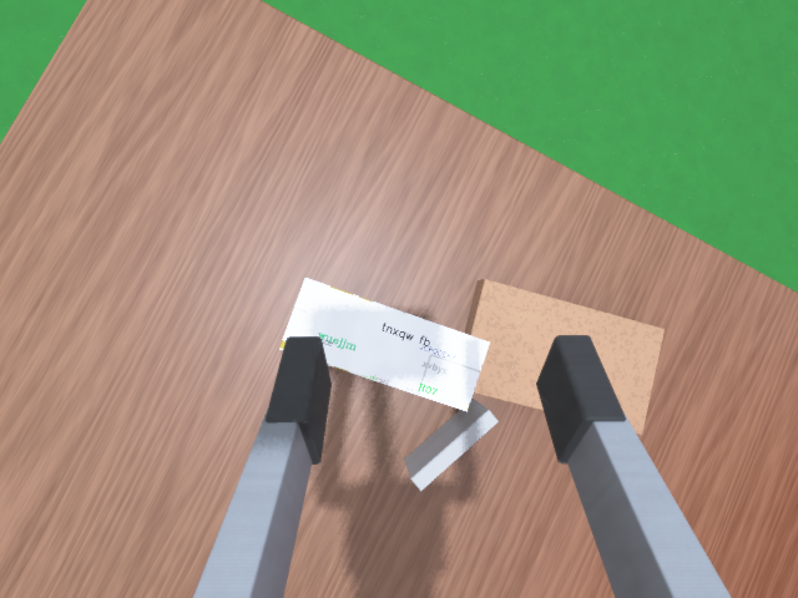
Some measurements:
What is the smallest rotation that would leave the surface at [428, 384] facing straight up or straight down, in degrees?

0 degrees

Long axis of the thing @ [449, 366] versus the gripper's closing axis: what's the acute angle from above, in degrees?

19 degrees

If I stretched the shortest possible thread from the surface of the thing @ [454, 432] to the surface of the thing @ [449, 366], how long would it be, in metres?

0.02 metres

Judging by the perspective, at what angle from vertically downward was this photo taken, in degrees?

7 degrees

